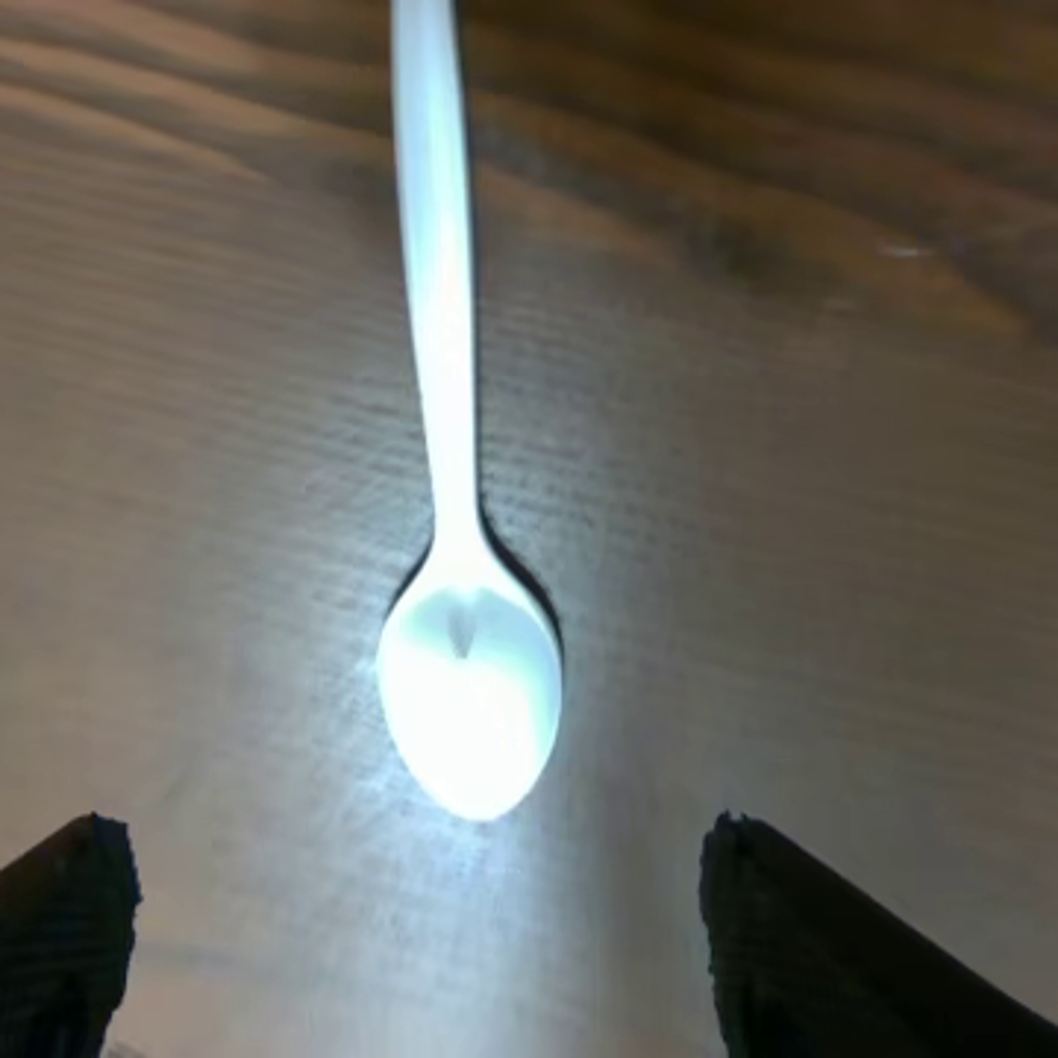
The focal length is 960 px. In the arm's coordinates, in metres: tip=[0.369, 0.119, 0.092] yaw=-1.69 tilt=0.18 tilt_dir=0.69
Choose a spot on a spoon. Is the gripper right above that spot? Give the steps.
Spoon: at (468, 662)
Going straight down, the gripper lands at: (466, 540)
Gap right in the picture ~ 0.002 m
Gap up in the picture ~ -0.027 m
Picture right, in the arm's axes = (cos(yaw), sin(yaw)) = (cos(-1.69), sin(-1.69)) = (-0.119, -0.993)
Picture up, in the arm's axes = (-sin(yaw), cos(yaw)) = (0.993, -0.119)
Move = gap right * picture right + gap up * picture up = 0.002 * (-0.119, -0.993) + (-0.027) * (0.993, -0.119) = (-0.027, 0.001) m
New position = tip + move = (0.369, 0.119) + (-0.027, 0.001) = (0.342, 0.120) m
Distance to move = sqrt((-0.027)**2 + 0.001**2) = 0.027 m
Lined up (within 0.02 m)? 0.027 >= 0.02, so no
